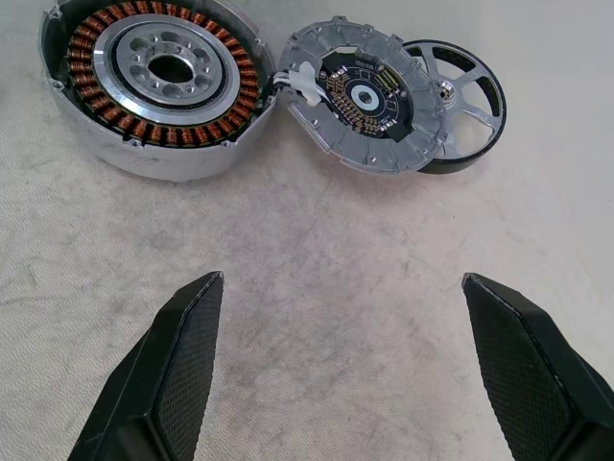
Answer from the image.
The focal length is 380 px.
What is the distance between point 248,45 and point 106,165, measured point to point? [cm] 8.7 cm.
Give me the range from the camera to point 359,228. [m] 0.184 m.
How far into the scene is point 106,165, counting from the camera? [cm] 15.3 cm.
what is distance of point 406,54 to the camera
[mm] 203 mm.
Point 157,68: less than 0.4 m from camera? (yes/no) Yes.
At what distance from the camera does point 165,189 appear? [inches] 6.2 in.
